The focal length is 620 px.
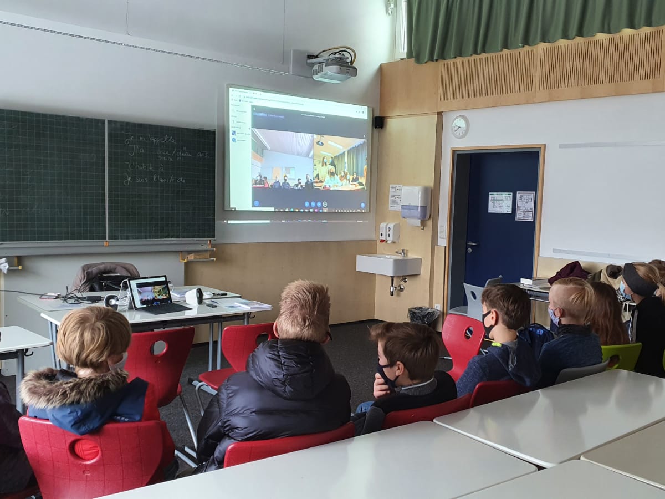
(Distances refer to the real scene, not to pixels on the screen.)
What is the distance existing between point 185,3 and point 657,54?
170 inches

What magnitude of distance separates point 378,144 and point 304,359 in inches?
229

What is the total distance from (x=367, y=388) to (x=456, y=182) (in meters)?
2.97

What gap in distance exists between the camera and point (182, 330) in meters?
3.35

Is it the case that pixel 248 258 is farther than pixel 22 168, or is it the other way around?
pixel 248 258

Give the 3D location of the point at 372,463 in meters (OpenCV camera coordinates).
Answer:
(0.11, 0.60, 1.73)

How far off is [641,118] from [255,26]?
390 cm

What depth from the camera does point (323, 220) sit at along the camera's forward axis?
23.8 feet

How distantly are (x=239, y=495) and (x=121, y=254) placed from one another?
465cm

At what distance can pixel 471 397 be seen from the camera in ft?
7.71

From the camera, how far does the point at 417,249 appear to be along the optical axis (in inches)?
286

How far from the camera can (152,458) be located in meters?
2.01

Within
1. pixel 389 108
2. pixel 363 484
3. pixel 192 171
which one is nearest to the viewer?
pixel 363 484

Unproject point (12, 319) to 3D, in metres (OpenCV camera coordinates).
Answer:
(-2.62, 0.57, 5.29)

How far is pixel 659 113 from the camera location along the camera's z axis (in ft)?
17.0

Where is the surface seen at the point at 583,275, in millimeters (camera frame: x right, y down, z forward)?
(2252, 236, 5440)

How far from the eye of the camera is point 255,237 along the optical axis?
6727 millimetres

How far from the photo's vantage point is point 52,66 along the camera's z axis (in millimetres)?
5353

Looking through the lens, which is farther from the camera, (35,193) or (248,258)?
(248,258)

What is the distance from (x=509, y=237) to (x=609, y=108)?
179cm

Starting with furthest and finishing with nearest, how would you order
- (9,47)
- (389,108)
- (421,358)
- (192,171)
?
(389,108)
(192,171)
(9,47)
(421,358)

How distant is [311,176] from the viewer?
7.03m

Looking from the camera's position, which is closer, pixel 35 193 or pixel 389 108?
pixel 35 193
